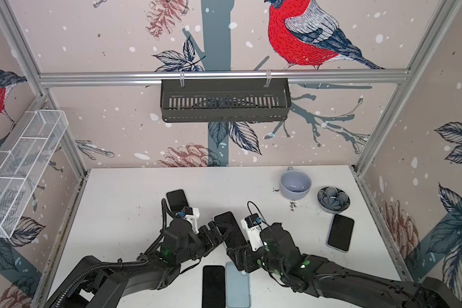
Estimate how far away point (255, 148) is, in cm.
123.0
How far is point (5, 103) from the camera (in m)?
0.845
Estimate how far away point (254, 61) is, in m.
0.965
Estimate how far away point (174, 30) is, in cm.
88.9
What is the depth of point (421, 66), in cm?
91.7
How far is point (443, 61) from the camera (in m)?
0.906
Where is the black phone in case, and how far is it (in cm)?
(214, 292), 88.6 cm
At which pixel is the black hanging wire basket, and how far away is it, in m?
(193, 100), 1.104 m
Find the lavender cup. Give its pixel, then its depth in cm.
(294, 185), 115.3 cm
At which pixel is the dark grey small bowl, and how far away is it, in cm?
(330, 199), 111.4 cm
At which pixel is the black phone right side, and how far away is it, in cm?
(342, 227), 107.5 cm
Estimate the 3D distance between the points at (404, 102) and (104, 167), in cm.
118.3
